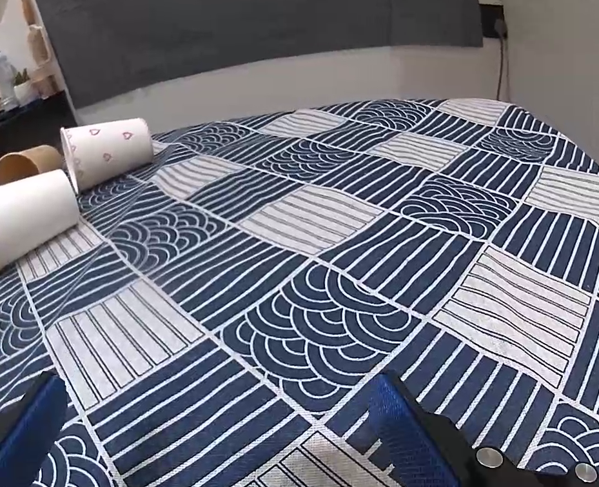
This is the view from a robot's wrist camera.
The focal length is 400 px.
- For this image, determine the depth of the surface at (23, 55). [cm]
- 90 cm.
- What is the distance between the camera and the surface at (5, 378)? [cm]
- 17 cm.
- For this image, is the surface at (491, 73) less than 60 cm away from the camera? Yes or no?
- No.
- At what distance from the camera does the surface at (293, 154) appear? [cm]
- 38 cm.
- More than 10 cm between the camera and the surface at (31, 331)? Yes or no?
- Yes.
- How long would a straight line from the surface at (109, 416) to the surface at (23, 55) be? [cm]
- 125 cm.
